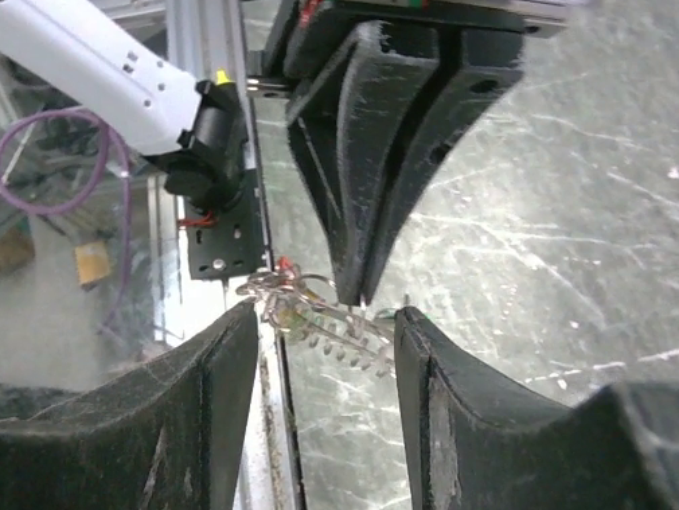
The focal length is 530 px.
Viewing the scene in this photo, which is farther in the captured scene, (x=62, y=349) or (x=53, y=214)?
(x=53, y=214)

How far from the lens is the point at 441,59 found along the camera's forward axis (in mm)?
145

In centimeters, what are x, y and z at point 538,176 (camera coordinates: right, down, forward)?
(21.3, -8.3, 56.0)

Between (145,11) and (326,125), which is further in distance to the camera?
(145,11)

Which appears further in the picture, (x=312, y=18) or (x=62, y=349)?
(x=62, y=349)

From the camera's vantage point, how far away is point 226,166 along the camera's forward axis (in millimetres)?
460

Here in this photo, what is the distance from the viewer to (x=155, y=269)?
0.558 meters

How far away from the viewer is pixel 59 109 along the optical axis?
62.7 cm

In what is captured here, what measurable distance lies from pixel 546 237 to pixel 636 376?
0.156 meters

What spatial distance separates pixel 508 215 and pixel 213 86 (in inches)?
12.53

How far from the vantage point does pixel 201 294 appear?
54.4cm

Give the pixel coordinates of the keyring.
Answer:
(315, 310)

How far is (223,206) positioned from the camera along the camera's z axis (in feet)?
1.799

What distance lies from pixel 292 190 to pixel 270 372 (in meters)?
0.193

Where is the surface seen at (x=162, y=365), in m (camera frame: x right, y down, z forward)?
(-0.032, 0.020, 0.096)

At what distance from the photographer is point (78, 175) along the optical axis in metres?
0.598

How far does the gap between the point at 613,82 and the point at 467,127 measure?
52.4 centimetres

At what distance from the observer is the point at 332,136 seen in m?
0.199
